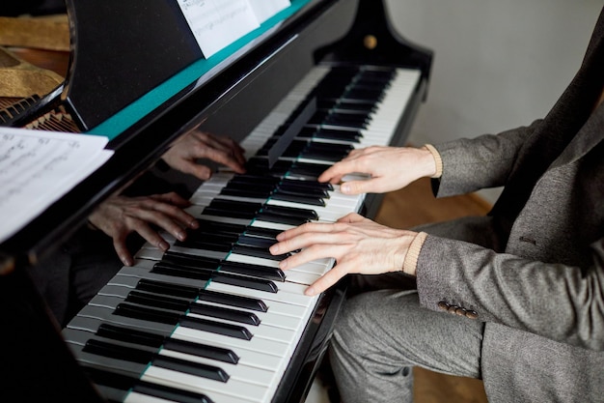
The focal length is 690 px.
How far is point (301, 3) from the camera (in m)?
1.31
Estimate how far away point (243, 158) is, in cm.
114.1
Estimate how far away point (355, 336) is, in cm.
108.6
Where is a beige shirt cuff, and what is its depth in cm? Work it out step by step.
Position in the image: (414, 254)
Opposite edges: (407, 273), (422, 232)
Size in pixels = √((422 − 407)² + (273 − 232)²) = 44 px
Physical size ≈ 6.0 cm
Depth = focal length × physical size / size in pixels = 690 × 6.0 / 44 = 94.1 cm
